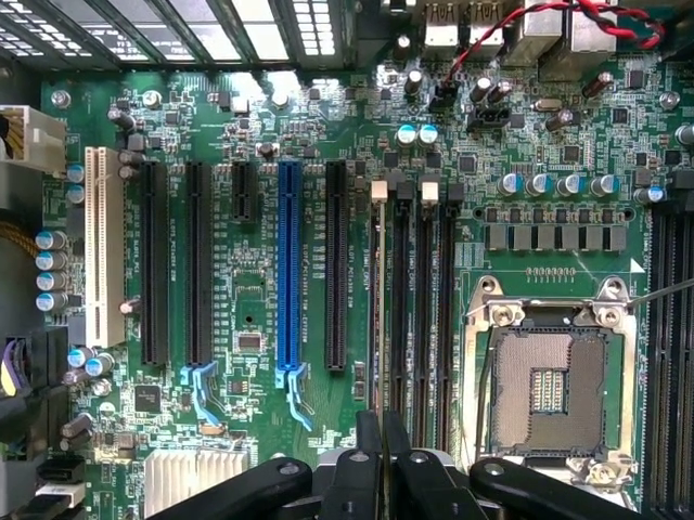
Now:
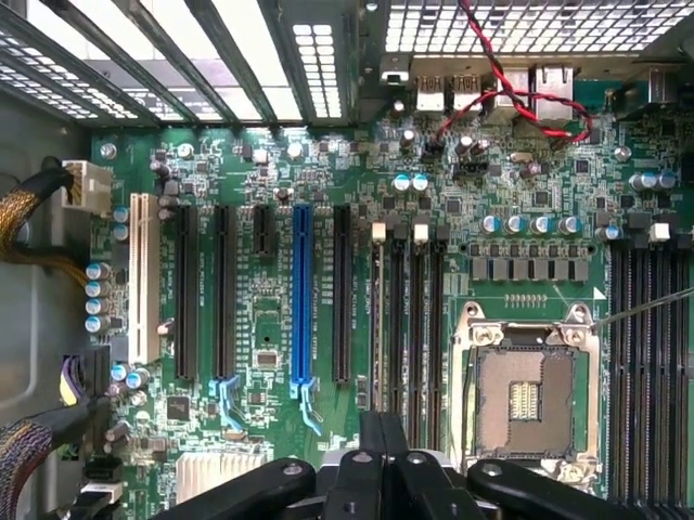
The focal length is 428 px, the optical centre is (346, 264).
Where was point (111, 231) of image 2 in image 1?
[65, 193]
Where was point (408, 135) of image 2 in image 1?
[414, 77]
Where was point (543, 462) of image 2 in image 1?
[569, 460]
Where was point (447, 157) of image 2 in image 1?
[460, 105]
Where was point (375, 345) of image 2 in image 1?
[375, 326]
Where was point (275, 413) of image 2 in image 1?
[260, 404]
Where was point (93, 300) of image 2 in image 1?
[45, 274]
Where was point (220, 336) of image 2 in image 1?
[194, 316]
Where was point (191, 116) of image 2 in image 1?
[157, 56]
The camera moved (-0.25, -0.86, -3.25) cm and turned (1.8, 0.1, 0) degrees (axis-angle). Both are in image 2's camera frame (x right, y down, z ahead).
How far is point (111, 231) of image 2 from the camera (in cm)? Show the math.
Same point in image 1: (65, 193)
Lens distortion: small
With the camera's turn undone = (65, 193) rotated by (-1.8, -0.1, 0) degrees = (65, 207)
Disparity in x = 65 - 111 = -46 px
Pixels from centre = 65 - 346 = -281 px
Depth = (focal length · move right - pixels from centre · move ahead) / disparity = (428 · (-0.25) - (-281) · (-3.25)) / (-46) = (-107 - 913.25) / (-46) = -1020.25 / (-46) = 22.2 cm
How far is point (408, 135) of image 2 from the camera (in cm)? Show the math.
Same point in image 1: (414, 77)
Lens distortion: small
With the camera's turn undone = (414, 77) rotated by (-1.8, -0.1, 0) degrees = (412, 93)
Disparity in y = 93 - 135 = -42 px
Pixels from centre = 93 - 264 = -171 px
Depth = (focal length · move down - pixels from centre · move ahead) / disparity = (428 · (-0.86) - (-171) · (-3.25)) / (-42) = (-368.08 - 555.75) / (-42) = -923.83 / (-42) = 22.0 cm
